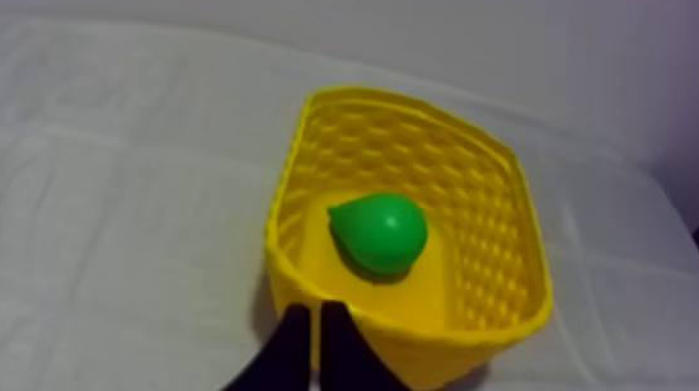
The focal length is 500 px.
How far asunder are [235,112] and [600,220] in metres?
0.442

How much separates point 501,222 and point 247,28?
399 mm

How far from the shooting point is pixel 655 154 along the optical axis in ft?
2.363

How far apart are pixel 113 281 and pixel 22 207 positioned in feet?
0.345

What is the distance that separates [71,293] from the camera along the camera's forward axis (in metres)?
0.293

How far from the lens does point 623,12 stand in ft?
1.848

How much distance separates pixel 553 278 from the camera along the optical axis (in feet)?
1.483

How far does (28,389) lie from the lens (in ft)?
0.777

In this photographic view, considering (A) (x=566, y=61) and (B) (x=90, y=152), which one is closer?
(B) (x=90, y=152)

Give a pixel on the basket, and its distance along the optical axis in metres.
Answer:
(455,347), 0.243 metres

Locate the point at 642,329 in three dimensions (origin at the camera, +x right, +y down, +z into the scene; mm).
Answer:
(308, 139, 439)

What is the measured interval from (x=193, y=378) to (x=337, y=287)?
13.0 cm

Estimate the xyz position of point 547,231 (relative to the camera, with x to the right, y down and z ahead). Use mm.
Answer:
(212, 38, 501)

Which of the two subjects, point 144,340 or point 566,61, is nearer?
point 144,340

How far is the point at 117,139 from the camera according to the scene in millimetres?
406

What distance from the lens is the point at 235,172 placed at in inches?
16.61

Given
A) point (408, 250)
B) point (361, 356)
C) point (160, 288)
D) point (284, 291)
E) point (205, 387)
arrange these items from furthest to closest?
point (408, 250), point (160, 288), point (205, 387), point (284, 291), point (361, 356)

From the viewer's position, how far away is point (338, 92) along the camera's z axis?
1.222 ft
